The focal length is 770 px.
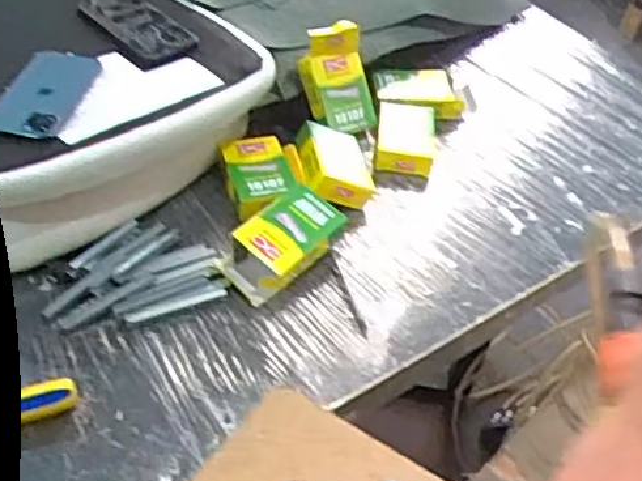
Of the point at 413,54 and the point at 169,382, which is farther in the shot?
the point at 413,54

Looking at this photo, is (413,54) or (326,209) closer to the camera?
(326,209)

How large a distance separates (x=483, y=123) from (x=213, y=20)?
0.41 metres

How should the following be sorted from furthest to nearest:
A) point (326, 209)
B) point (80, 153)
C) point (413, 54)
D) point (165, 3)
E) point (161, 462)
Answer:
point (413, 54) > point (165, 3) > point (326, 209) > point (80, 153) > point (161, 462)

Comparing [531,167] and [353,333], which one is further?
[531,167]

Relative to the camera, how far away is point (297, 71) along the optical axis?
3.425 ft

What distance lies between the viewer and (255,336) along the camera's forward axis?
2.630ft

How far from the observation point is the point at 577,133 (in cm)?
111.9

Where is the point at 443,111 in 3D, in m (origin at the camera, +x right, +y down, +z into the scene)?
(0.175, -0.183, 1.082)

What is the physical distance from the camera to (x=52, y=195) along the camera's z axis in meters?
0.80

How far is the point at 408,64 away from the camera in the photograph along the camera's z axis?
1.16 metres

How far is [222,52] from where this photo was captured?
0.98 m

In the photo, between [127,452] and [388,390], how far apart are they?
0.871ft

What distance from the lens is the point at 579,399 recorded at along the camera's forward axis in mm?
1357

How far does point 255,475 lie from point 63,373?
1.216 feet

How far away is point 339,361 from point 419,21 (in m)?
0.62

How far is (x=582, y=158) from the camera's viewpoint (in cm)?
108.5

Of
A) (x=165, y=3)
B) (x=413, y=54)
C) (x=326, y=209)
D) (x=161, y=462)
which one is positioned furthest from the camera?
(x=413, y=54)

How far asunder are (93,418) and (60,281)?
0.557 feet

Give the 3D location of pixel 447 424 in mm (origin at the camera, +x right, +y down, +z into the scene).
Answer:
(274, 397, 1661)

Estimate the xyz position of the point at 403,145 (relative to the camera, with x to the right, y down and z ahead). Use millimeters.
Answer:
(116, -134, 1075)

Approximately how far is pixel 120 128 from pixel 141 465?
358mm

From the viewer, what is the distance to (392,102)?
3.534 ft
